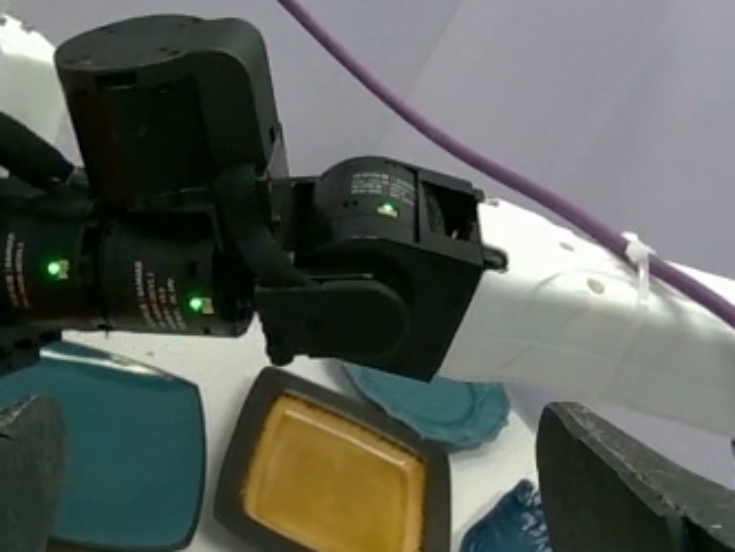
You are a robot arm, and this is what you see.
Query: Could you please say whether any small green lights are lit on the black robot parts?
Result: Yes, there are.
Query: Not the pixel distance, the real one: how far is the mustard plate near (x=334, y=486) from the surface at (x=60, y=20)?
Result: That's roughly 483 mm.
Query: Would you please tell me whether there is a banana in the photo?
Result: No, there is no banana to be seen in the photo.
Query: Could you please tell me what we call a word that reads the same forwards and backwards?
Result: A palindrome.
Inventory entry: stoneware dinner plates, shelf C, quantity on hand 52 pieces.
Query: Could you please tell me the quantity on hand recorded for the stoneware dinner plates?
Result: The recorded quantity on hand is 52 pieces.
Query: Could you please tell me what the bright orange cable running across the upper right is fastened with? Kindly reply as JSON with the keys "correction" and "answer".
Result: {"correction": "The cable is purple, not bright orange.", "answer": "It appears to be fastened with a white cable tie."}
